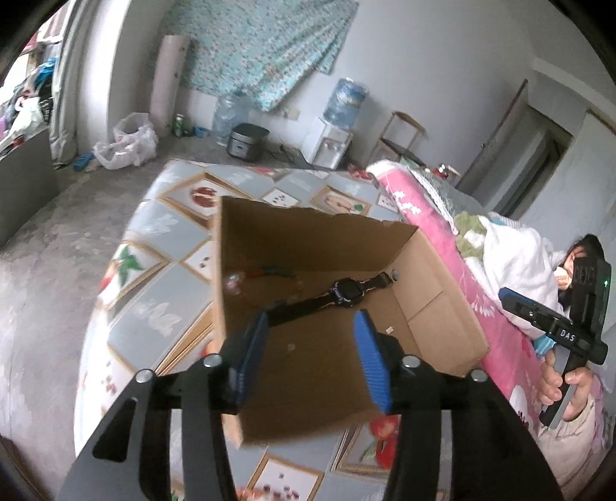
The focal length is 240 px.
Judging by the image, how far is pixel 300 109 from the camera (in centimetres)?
162.6

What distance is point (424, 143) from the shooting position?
6.408ft

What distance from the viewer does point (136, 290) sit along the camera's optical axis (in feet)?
0.763

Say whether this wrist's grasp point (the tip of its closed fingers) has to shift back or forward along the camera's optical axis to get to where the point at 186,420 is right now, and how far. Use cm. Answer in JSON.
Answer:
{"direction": "back", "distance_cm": 8.3}

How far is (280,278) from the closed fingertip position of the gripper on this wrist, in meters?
0.203

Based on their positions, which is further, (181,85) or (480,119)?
(480,119)

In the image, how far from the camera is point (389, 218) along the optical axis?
0.552 meters

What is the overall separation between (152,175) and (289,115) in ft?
3.804

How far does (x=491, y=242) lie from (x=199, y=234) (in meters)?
0.694

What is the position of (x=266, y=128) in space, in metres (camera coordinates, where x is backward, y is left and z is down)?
(-1.698, 0.338, -1.072)

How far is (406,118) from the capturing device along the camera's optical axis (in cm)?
173.7

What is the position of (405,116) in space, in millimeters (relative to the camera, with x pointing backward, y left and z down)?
(-1722, -874, -1285)

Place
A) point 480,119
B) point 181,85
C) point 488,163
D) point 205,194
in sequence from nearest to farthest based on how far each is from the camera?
point 205,194, point 181,85, point 480,119, point 488,163

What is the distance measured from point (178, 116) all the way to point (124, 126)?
46.9 cm

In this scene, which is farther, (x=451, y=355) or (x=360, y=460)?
(x=451, y=355)

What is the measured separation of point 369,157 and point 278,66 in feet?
3.759

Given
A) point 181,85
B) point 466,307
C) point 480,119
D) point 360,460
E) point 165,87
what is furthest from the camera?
point 480,119

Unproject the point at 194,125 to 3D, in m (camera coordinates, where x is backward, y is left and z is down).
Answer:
(-1.505, 0.909, -1.072)

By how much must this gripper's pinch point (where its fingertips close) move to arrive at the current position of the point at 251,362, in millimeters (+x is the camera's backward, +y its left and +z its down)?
(51, 20, 3)

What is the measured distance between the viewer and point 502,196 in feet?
8.156

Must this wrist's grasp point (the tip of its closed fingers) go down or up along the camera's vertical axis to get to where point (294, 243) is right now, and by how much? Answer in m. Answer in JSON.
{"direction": "up", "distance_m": 0.056}

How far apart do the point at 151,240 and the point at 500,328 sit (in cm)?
70.4

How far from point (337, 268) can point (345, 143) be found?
1.637 meters

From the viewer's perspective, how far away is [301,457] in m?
0.183

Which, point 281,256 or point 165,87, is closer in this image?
point 281,256

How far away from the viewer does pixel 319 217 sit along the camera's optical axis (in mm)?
282

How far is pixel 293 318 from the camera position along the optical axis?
0.296m
